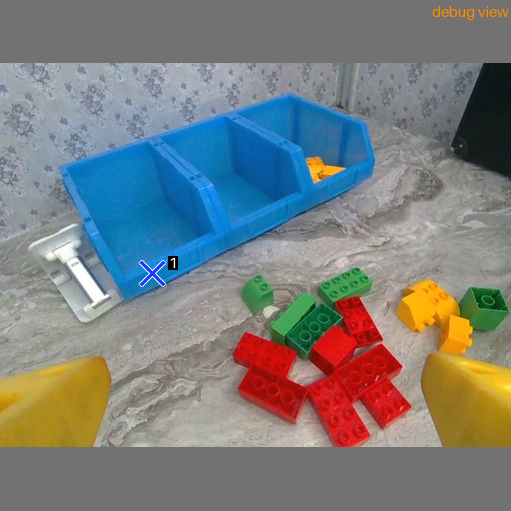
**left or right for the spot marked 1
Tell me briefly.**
Left.

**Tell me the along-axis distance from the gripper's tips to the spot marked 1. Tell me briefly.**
28.4 cm or so.

